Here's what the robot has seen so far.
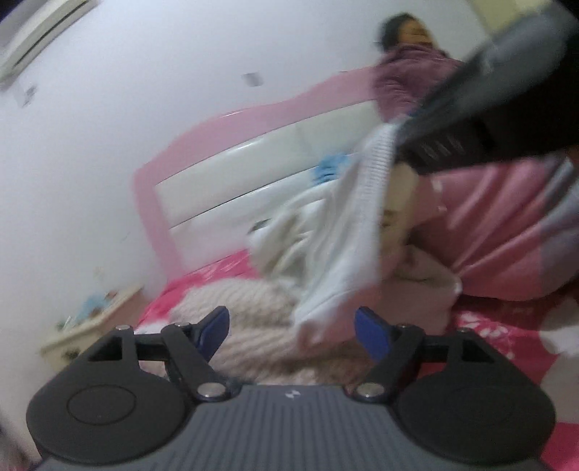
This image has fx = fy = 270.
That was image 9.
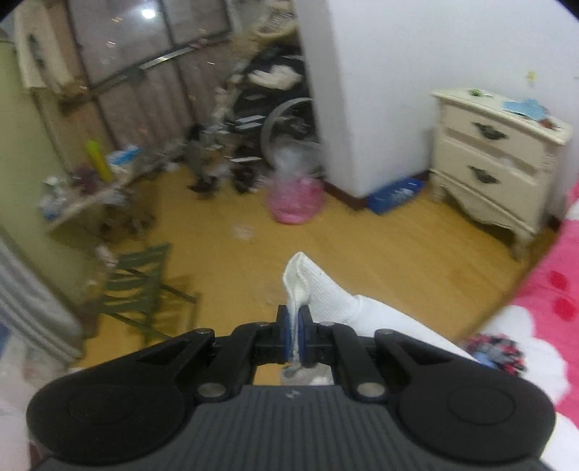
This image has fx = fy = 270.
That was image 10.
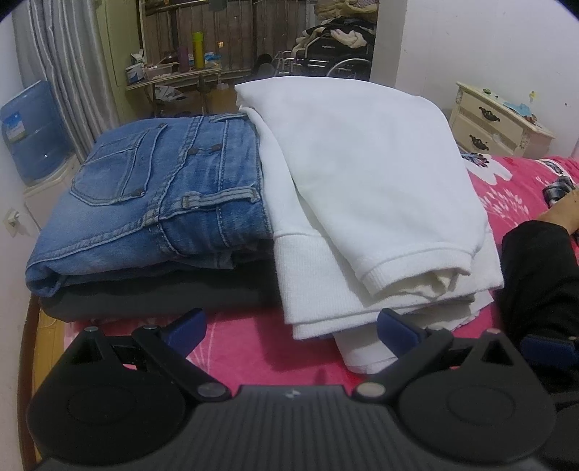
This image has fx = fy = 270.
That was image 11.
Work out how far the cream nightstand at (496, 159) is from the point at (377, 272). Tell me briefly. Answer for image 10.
About 66 cm apart.
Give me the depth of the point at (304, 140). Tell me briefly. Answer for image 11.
About 26 cm.
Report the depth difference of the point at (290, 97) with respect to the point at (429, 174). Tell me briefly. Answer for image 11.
Depth difference is 4 cm.
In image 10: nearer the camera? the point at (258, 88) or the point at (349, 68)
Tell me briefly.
The point at (349, 68) is closer.
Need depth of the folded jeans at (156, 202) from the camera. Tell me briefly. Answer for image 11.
It's roughly 19 cm from the lens.
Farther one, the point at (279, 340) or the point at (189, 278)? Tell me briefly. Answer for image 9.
The point at (189, 278) is more distant.
